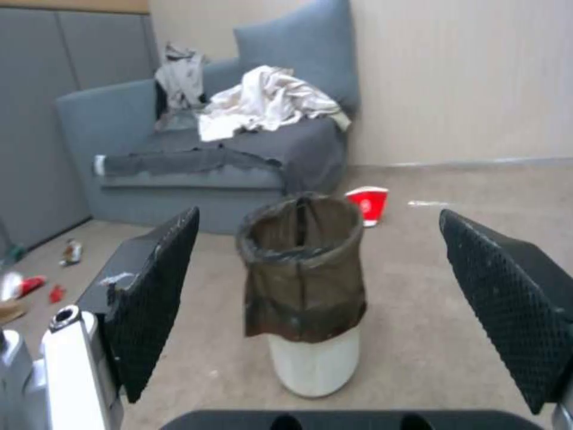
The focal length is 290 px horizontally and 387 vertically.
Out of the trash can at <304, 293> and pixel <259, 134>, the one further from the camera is pixel <259, 134>.
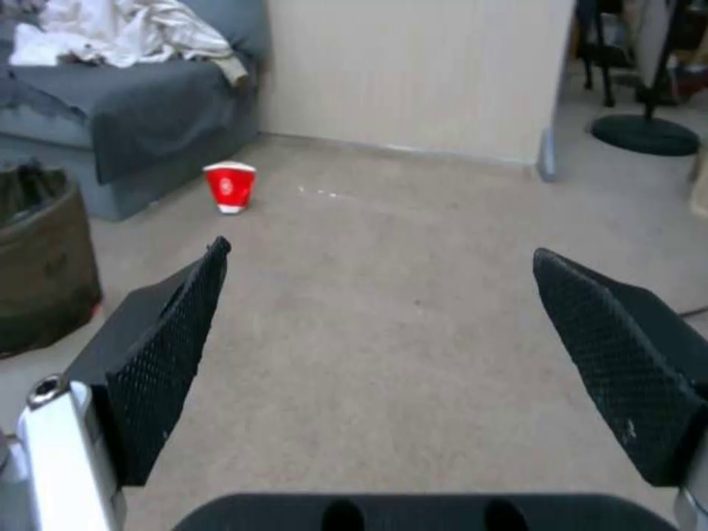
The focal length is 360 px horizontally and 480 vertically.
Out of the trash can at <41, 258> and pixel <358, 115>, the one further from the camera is pixel <358, 115>.
